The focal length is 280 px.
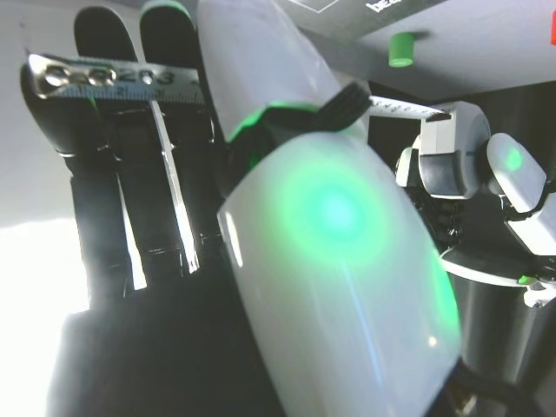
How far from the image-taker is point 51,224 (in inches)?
9.83

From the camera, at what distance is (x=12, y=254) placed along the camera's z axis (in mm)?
236

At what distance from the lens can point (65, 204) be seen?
25.3 cm

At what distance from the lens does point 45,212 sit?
0.24m

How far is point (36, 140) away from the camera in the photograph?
9.04 inches
